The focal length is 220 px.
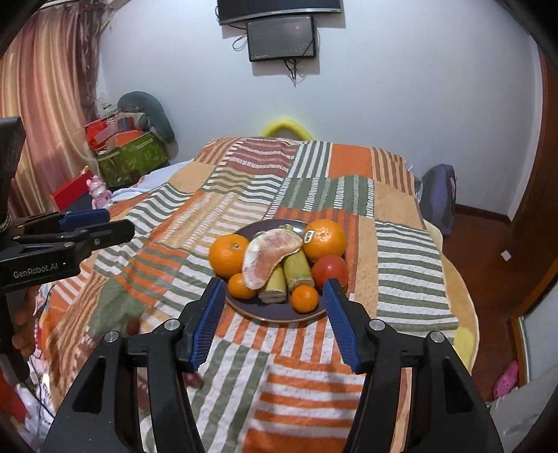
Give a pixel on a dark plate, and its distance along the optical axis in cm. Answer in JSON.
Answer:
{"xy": [279, 314], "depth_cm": 24.7}

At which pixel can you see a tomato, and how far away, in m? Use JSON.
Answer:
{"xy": [331, 268], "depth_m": 0.254}

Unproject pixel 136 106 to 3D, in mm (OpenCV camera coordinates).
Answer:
(-1012, -924, 1163)

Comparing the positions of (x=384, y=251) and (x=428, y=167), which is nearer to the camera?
(x=384, y=251)

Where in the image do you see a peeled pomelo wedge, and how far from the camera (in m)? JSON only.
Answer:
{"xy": [269, 256], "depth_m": 0.269}

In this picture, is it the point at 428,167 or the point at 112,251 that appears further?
the point at 428,167

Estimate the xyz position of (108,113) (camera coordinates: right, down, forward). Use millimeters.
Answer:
(-1449, -1039, 1280)

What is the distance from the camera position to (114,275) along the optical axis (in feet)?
0.970

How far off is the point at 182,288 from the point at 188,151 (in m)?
1.530

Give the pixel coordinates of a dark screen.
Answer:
(281, 38)

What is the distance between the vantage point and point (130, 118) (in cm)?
118.5

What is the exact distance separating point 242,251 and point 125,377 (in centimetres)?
22.9

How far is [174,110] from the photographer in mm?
1317

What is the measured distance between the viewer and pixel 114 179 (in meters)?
1.292

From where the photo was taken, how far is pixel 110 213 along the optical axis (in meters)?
0.418

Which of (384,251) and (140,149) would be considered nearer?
(384,251)

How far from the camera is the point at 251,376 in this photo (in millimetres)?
198

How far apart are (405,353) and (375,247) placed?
292mm

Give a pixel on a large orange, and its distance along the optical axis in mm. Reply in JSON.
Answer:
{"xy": [228, 254], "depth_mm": 272}

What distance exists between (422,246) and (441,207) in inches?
40.00

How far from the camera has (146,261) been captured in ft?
1.095

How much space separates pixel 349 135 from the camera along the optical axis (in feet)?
3.911
